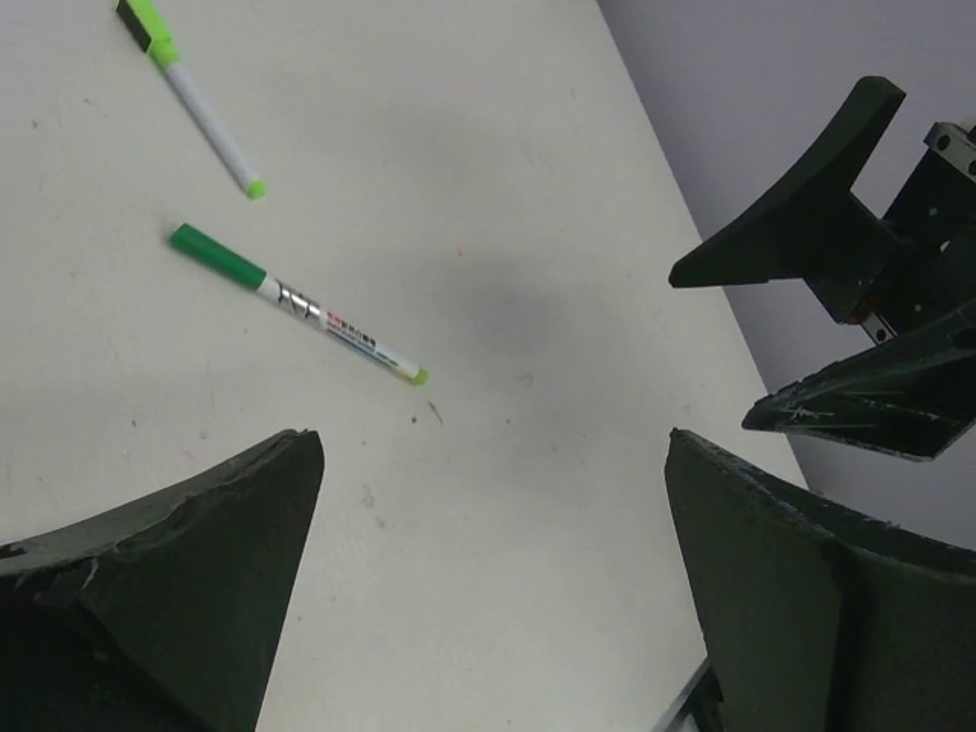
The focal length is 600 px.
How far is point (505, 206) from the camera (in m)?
0.45
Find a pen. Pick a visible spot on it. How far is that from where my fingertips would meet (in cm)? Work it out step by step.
Where the fingertips would meet: at (489, 444), depth ~ 14.9 cm
Pen: at (188, 240), depth ~ 26.2 cm
Forward = object depth - fingertip depth = 26.2 - 14.9 = 11.3 cm
Right of the fingertips ~ -13.3 cm
Down from the fingertips ~ -7.6 cm
Total distance = sqrt(forward**2 + right**2 + down**2) = sqrt(11.3**2 + (-13.3)**2 + (-7.6)**2) = 19.0 cm
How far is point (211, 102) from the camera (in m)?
0.30
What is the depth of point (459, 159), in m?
0.43
